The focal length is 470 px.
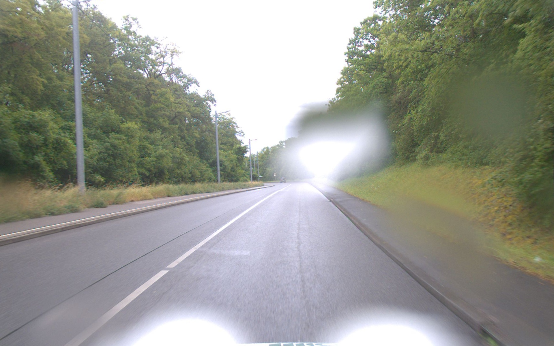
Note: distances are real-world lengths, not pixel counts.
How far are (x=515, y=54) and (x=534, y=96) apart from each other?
1621mm

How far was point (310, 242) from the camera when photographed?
10.2 meters

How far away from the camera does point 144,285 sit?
6.17 m

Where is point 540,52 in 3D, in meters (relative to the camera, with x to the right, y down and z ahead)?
(6.19, -2.69, 11.15)

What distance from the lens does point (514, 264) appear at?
6.83 meters

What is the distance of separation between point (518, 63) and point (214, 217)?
33.6 feet

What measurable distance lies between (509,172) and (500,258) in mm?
4746

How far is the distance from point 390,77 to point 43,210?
37.2 meters

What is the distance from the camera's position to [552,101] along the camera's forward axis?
11.1 metres

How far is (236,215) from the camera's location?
1671 cm

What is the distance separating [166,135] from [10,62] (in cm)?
2534

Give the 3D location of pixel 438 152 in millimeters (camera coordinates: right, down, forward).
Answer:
(9842, -1033, 29210)

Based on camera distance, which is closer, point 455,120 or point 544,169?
point 544,169

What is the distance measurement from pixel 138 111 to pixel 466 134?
31.4m

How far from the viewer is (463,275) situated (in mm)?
6407

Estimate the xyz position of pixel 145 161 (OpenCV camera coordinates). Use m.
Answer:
(-11.21, -0.70, 38.29)

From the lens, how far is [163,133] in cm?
5193

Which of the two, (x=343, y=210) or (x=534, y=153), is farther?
(x=343, y=210)

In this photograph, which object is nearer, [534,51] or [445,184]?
[534,51]

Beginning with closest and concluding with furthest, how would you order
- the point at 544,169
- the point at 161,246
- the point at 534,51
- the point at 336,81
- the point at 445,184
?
the point at 161,246, the point at 544,169, the point at 534,51, the point at 445,184, the point at 336,81

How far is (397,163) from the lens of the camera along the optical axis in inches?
1583

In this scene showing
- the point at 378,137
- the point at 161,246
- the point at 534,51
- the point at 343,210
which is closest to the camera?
the point at 161,246

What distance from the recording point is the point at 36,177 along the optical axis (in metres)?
21.0
